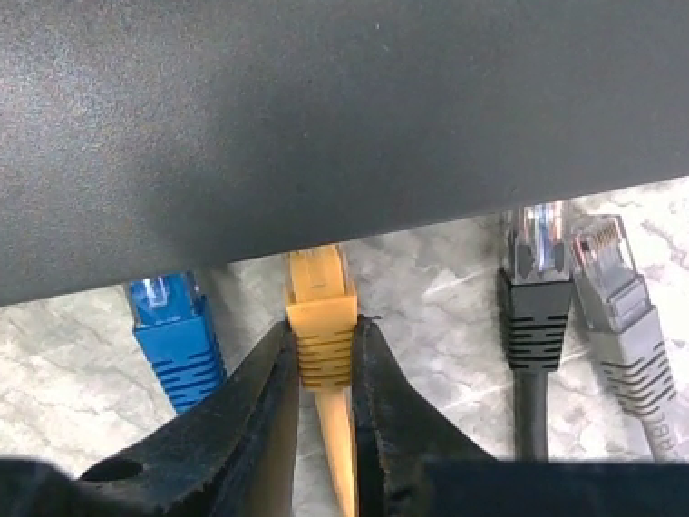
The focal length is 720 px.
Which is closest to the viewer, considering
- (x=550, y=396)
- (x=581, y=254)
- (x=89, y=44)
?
(x=89, y=44)

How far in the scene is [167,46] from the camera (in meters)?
0.101

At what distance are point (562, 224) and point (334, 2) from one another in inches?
2.79

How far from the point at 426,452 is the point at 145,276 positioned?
0.185 ft

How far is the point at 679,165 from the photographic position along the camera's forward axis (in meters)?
0.119

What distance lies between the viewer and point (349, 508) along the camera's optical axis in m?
0.161

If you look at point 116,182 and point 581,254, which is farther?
point 581,254

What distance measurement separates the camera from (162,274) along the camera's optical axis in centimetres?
11.5

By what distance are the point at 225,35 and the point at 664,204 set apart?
0.099 meters

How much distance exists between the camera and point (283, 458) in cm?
11.3

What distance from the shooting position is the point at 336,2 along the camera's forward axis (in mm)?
102

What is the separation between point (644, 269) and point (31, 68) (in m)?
0.126

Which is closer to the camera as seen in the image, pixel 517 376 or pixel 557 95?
pixel 557 95

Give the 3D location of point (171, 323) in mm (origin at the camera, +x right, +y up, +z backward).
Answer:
(-31, -12, -129)

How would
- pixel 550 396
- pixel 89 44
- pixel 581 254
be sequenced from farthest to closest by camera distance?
pixel 550 396
pixel 581 254
pixel 89 44

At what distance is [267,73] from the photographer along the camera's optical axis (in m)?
0.105

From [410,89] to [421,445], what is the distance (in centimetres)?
5.4

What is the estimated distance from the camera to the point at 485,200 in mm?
117

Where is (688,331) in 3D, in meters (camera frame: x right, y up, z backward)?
(0.079, -0.017, -0.162)

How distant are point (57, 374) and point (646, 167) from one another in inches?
4.78

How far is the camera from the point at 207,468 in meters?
0.074

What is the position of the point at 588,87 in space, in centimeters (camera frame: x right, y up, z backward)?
(3.9, 2.7, -11.2)
